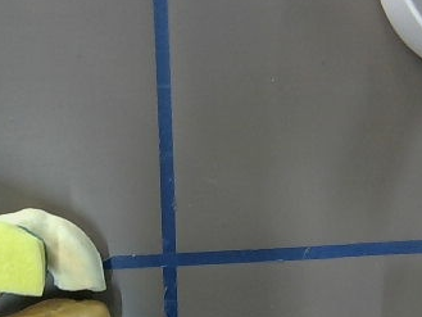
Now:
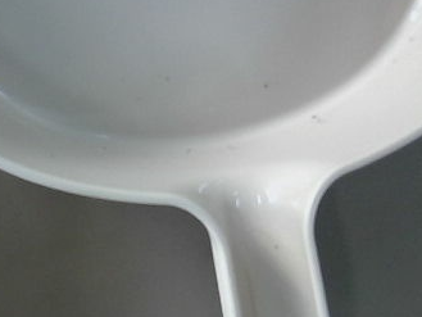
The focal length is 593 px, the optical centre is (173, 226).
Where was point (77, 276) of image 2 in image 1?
[406, 151]
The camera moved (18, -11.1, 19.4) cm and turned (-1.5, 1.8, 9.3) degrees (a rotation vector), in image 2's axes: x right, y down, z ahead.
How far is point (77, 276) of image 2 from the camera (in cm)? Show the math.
Same point in image 1: (406, 151)
Lens distortion: small
With the camera's turn undone = (406, 151) rotated by (1.5, -1.8, -9.3) degrees = (370, 101)
Shift in x = 370 - 77 = 293 px
Pixels from centre = 370 - 173 = 197 px
Depth = (focal length * move right - pixels from centre * move ahead) / shift = (593 * 18 - 197 * 19.4) / 293 = (10674 - 3821.8) / 293 = 6852.2 / 293 = 23.4 cm
